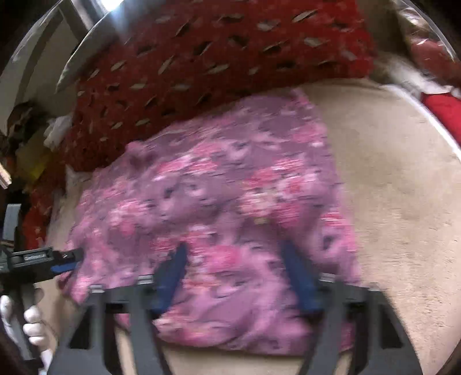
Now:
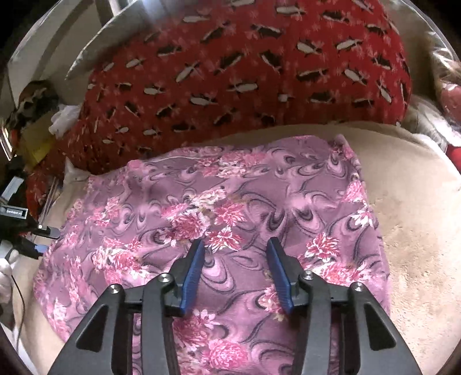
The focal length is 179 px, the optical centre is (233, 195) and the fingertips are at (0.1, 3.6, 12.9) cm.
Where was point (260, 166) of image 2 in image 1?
[232, 123]
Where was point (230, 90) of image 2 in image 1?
[206, 73]
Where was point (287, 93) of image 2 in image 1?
[255, 66]
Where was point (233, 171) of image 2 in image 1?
[211, 132]
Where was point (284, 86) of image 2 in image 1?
[252, 62]
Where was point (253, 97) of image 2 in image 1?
[226, 75]
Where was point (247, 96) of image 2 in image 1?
[222, 75]
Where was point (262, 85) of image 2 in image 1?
[233, 64]
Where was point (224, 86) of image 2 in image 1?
[201, 71]
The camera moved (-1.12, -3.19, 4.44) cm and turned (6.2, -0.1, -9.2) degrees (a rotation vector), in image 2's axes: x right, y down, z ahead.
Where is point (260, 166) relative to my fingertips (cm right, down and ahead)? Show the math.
In image 1: (232, 123)
Lens distortion: too large to triangulate
Depth by eye: about 16.2 cm
Right of the camera: about 2.6 cm
Down from the camera: about -2.7 cm
From the fingertips = (right, down, depth) - fingertips = (2.6, -2.7, 16.2) - (0.1, 3.6, 12.9) = (2.5, -6.3, 3.3) cm
Between the fingers? no
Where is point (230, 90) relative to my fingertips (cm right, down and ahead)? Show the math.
In image 1: (206, 73)
Lens distortion: too large to triangulate
Depth by eye: about 27.3 cm
Right of the camera: about -0.4 cm
Down from the camera: about -18.3 cm
From the fingertips = (right, down, depth) - fingertips = (-0.4, -18.3, 27.3) - (0.1, 3.6, 12.9) = (-0.5, -21.9, 14.4) cm
Between the fingers? no
